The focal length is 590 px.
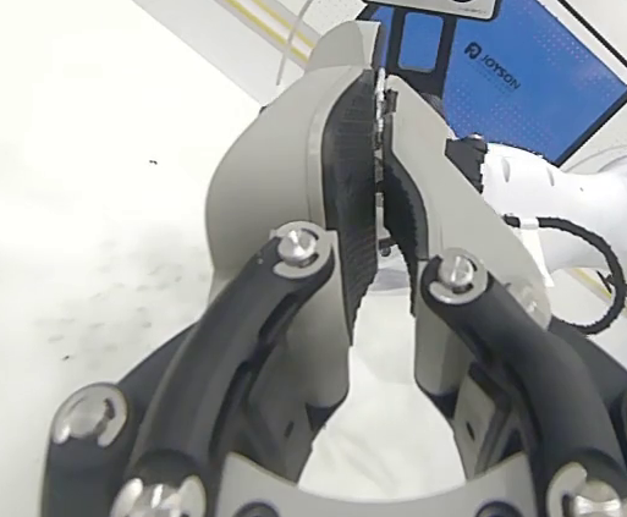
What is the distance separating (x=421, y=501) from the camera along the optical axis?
0.224 ft

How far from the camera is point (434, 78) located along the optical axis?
11.05 inches

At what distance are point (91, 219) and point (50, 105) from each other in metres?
0.10

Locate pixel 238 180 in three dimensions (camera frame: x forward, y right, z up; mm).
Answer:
(106, -13, 14)

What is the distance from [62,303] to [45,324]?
1.5 centimetres

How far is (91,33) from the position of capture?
19.95 inches

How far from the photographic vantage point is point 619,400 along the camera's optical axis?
3.15 inches

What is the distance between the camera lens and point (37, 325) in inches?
12.28

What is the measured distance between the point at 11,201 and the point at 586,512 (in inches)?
13.71

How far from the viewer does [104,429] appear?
0.08 m

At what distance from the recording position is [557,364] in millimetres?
79

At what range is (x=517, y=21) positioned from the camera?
2690 mm

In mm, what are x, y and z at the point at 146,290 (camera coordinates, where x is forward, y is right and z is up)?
(372, -98, -17)

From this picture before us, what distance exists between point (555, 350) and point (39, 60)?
455mm

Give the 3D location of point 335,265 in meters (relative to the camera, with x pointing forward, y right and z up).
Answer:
(0.095, 0.004, -0.001)

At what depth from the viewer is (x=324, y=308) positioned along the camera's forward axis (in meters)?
0.10

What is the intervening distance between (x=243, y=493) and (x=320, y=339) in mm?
31
